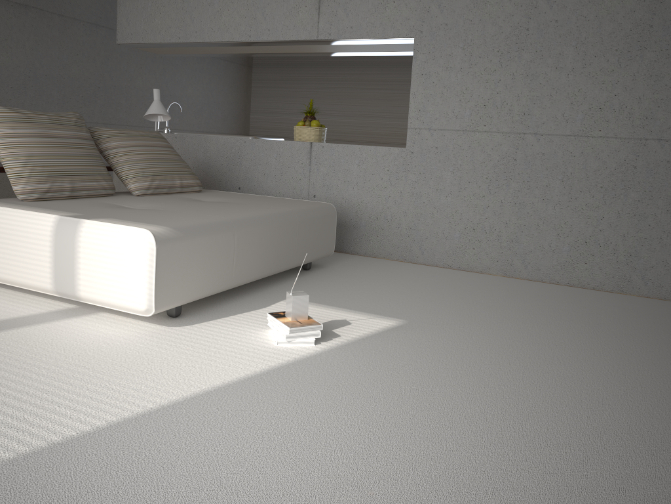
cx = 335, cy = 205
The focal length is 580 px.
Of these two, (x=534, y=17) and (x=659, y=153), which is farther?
(x=534, y=17)

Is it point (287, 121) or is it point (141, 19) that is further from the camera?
point (287, 121)

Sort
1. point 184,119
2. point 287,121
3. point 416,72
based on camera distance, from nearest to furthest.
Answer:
point 416,72, point 184,119, point 287,121

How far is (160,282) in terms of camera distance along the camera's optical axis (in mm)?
2890

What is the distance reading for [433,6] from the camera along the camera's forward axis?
16.2 ft

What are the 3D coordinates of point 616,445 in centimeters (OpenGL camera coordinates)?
(99, -84, -204)

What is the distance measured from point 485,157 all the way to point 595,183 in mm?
869

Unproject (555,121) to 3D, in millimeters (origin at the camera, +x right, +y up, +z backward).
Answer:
(1740, 663, -4585)

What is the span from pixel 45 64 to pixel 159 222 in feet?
15.2

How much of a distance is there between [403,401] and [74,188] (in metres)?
2.72

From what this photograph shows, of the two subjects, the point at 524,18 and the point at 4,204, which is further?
the point at 524,18

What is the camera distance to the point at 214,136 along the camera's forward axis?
597 centimetres

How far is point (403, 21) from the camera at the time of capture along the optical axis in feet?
16.6

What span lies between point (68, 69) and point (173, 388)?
5.83m

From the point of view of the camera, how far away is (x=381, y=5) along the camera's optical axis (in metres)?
5.12

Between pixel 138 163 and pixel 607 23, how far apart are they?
3.72 metres

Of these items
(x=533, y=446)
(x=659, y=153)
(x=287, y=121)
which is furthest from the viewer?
(x=287, y=121)

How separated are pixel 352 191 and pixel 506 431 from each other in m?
3.43

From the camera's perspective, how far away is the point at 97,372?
7.81 feet

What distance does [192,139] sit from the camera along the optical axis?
609cm

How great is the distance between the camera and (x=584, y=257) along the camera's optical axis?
4.56 meters

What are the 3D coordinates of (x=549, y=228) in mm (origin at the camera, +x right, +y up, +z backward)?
(1719, -180, -4654)

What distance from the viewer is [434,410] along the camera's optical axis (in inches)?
87.7
